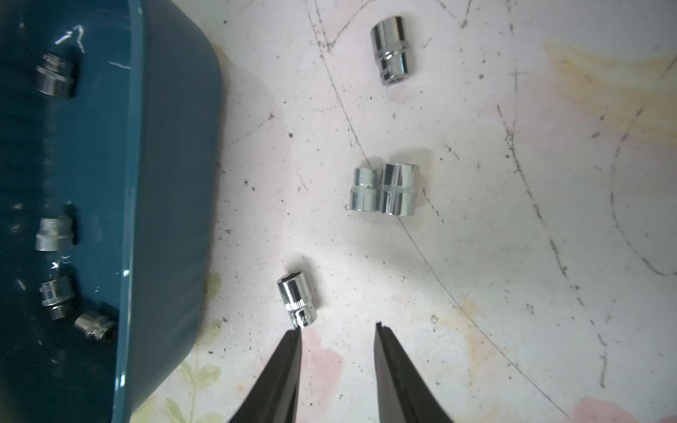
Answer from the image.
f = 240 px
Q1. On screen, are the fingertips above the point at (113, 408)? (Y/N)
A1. Y.

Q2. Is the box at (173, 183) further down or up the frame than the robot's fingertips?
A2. Up.

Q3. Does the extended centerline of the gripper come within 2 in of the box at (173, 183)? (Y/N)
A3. N.

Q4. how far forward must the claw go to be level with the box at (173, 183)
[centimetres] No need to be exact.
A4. Roughly 4 cm.

